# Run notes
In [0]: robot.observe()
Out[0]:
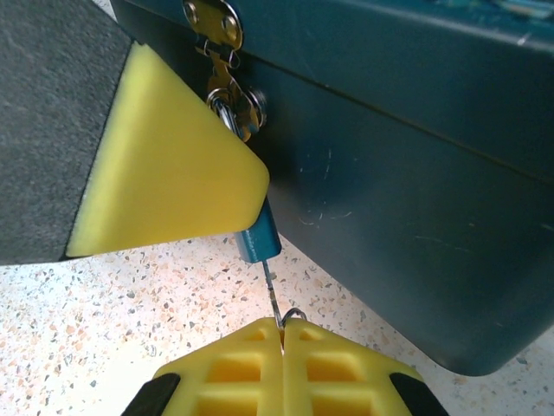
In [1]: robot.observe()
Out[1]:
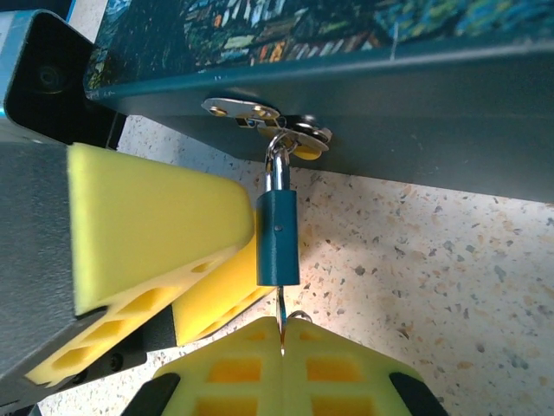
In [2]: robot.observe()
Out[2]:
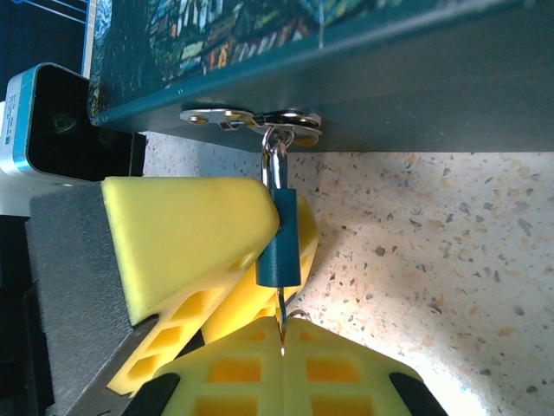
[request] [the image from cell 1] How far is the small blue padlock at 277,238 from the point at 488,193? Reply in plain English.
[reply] A straight line from the small blue padlock at 277,238 to the point at 488,193 would be 6.4 centimeters long.
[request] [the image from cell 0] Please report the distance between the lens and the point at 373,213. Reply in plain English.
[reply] The range from the camera to the point at 373,213 is 7.5 centimeters.
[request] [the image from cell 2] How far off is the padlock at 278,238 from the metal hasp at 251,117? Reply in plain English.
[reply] The metal hasp at 251,117 and the padlock at 278,238 are 3.2 centimeters apart.
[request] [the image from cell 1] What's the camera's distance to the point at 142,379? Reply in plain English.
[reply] The estimated depth of the point at 142,379 from the camera is 18.7 centimeters.
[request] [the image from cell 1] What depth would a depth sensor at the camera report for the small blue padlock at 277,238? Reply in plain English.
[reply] Relative to the camera, the small blue padlock at 277,238 sits at a depth of 8.5 centimeters.
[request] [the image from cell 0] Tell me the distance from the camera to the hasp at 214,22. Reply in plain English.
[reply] The distance between the lens and the hasp at 214,22 is 7.4 centimeters.
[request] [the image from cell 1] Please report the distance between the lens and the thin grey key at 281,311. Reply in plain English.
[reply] From the look of it, the thin grey key at 281,311 is 8.9 centimeters from the camera.
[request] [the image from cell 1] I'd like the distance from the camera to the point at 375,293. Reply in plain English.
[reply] From the look of it, the point at 375,293 is 11.4 centimeters from the camera.
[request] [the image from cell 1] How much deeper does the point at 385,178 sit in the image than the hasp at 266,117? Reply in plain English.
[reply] The point at 385,178 sits deeper in the scene than the hasp at 266,117, by 3.7 centimeters.
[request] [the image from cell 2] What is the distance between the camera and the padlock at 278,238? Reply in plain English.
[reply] The distance between the lens and the padlock at 278,238 is 8.6 centimeters.
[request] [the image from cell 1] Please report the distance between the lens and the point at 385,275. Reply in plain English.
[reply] The distance from the camera to the point at 385,275 is 11.3 centimeters.
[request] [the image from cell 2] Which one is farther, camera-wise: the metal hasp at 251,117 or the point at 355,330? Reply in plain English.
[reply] Between the metal hasp at 251,117 and the point at 355,330, the one lying at greater depth is the point at 355,330.
